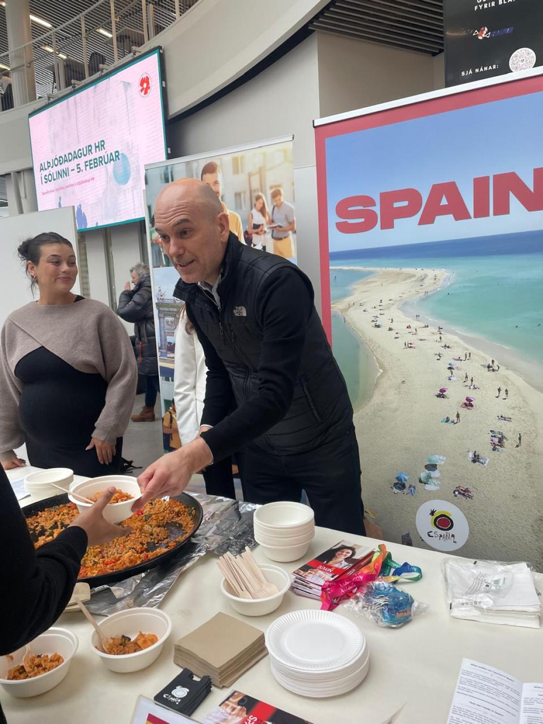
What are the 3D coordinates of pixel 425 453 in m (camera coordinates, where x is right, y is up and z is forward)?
(0.66, -0.39, 2.27)

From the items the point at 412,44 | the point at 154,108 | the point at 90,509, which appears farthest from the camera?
the point at 154,108

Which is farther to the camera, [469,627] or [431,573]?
[431,573]

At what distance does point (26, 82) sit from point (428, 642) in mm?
9205

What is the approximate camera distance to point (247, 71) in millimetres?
4430

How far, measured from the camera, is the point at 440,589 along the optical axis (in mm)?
1104

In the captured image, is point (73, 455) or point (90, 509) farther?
point (73, 455)

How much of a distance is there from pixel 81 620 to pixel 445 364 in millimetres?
1652

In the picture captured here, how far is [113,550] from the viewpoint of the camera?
1268 mm

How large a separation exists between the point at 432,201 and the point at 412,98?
40cm

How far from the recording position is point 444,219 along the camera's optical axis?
6.86ft

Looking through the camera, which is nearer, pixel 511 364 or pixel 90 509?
pixel 90 509

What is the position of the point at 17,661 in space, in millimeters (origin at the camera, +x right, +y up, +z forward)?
(-445, -526, 928)

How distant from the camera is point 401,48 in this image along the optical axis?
433cm

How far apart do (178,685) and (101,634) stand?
0.61 ft

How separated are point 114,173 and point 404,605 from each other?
5869 millimetres

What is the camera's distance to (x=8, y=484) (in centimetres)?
70

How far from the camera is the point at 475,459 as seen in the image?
7.00ft

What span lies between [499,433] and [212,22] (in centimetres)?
439

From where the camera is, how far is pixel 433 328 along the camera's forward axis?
2.21 metres

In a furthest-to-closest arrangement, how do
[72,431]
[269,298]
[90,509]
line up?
[72,431], [269,298], [90,509]

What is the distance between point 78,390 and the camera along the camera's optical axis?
7.52 feet

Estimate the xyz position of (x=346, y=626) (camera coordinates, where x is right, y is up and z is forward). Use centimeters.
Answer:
(13, -47, 93)
